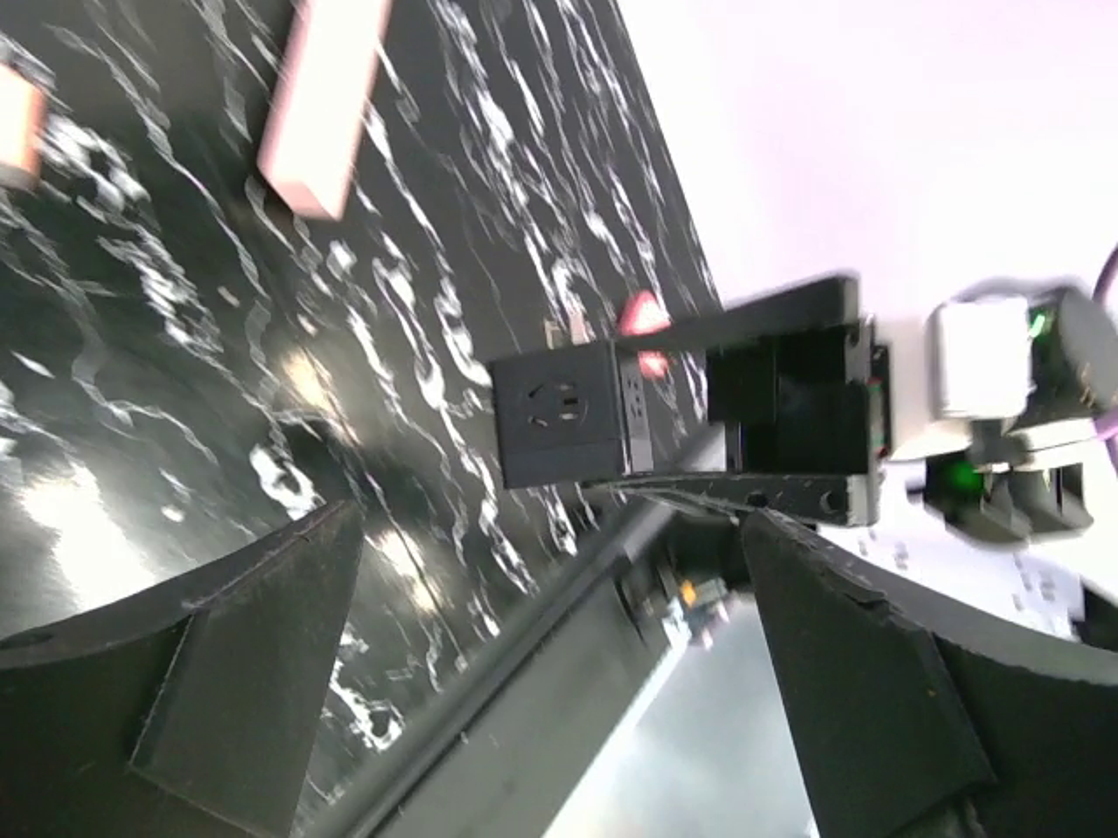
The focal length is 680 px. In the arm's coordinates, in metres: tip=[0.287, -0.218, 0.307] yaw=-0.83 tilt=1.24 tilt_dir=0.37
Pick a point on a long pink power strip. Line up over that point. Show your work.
Long pink power strip: pixel (311, 131)
Going straight down, the gripper lands at: (140, 539)
Offset right in the picture ≈ 0.049 m
Offset up in the picture ≈ 0.241 m
Picture right, in the arm's axes = (cos(yaw), sin(yaw)) = (cos(-0.83), sin(-0.83)) = (0.675, -0.738)
Picture up, in the arm's axes = (-sin(yaw), cos(yaw)) = (0.738, 0.675)
Move = offset right * picture right + offset up * picture up = 0.049 * (0.675, -0.738) + 0.241 * (0.738, 0.675) = (0.211, 0.127) m
Goal = tip + move = (0.287, -0.218) + (0.211, 0.127) = (0.498, -0.091) m
Length of the move = sqrt(0.211^2 + 0.127^2) = 0.246 m
Lined up before moving (within 0.02 m)? 0.246 >= 0.02, so no
